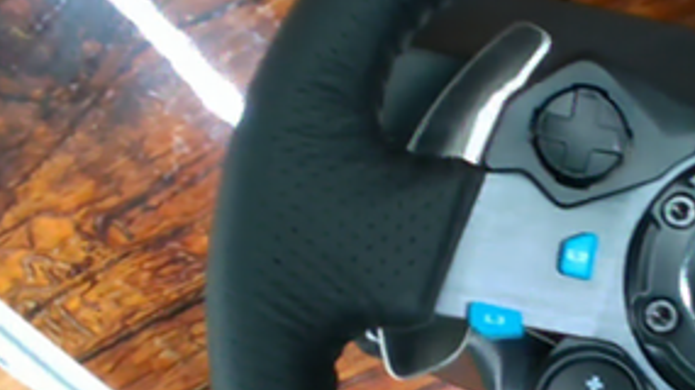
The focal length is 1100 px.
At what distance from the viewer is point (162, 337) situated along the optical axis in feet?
1.963

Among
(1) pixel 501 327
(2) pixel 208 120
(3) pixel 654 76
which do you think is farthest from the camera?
(2) pixel 208 120

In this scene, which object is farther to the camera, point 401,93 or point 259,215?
point 401,93

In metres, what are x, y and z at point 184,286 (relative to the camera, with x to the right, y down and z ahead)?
(-0.081, 0.046, 0.570)

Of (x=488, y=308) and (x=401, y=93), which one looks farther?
(x=401, y=93)

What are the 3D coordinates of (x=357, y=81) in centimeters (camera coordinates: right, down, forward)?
(0.3, -2.8, 27.8)

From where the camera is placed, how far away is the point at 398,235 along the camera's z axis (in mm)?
270

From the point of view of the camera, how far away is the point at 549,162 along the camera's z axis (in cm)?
27.8

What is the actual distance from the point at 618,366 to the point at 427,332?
0.060 meters

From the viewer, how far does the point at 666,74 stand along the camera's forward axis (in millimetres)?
350

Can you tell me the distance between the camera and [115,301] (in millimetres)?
591

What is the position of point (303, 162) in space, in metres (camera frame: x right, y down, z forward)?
(-0.010, -0.008, 0.272)

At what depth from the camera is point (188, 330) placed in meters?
0.590

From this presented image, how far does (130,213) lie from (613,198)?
0.321 metres

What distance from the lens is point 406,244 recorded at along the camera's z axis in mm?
270

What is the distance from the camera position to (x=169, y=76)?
0.494 m

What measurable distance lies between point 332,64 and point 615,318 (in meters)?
0.095

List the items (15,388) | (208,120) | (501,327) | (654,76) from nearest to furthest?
(501,327), (654,76), (208,120), (15,388)

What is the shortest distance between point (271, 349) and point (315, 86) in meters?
0.065

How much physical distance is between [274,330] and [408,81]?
120 mm

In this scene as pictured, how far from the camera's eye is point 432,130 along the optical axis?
0.323 meters

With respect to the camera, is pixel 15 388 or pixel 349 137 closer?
pixel 349 137

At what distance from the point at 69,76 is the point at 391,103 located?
205 millimetres
